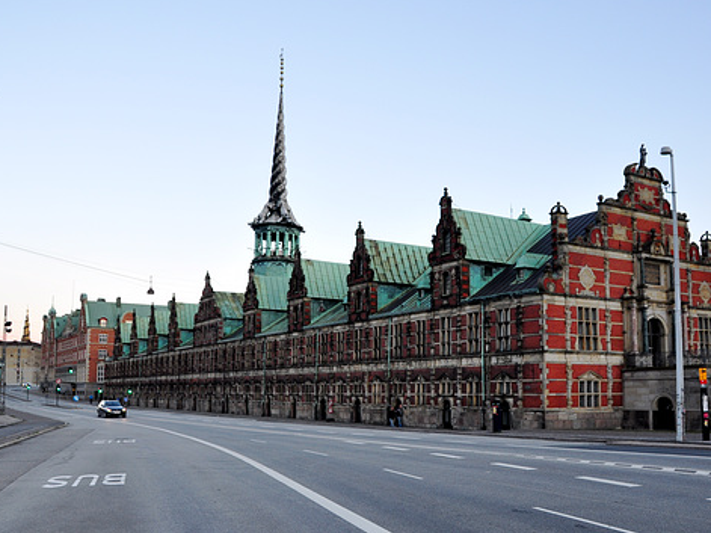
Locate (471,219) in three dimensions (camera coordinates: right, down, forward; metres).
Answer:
(8.69, -3.48, 58.38)

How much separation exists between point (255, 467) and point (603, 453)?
41.0 feet

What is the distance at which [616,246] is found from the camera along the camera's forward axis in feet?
169

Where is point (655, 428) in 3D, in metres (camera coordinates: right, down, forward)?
(18.62, 10.02, 47.96)

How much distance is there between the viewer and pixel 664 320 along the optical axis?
52565 mm

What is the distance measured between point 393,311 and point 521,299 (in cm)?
1602

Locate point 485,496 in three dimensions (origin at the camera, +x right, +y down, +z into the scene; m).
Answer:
(2.53, 4.47, 15.06)

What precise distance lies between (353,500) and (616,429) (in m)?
38.8

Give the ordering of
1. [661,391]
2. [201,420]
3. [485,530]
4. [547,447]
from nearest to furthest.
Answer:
1. [485,530]
2. [547,447]
3. [661,391]
4. [201,420]

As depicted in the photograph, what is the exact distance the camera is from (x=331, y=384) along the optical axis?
2777 inches

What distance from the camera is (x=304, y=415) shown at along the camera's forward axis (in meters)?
74.8

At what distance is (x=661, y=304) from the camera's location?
52.2m

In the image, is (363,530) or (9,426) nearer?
(363,530)

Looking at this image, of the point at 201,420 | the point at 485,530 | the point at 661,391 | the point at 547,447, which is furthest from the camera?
the point at 201,420

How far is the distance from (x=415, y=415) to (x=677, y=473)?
39375mm

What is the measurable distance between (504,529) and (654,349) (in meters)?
46.0

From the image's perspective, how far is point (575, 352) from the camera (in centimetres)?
4814

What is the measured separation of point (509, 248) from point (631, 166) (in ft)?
34.7

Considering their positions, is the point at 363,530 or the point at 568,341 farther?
the point at 568,341

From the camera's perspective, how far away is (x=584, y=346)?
49.2 m

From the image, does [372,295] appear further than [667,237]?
Yes

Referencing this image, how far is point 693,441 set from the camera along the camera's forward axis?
105 ft

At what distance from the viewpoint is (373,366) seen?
64.3m
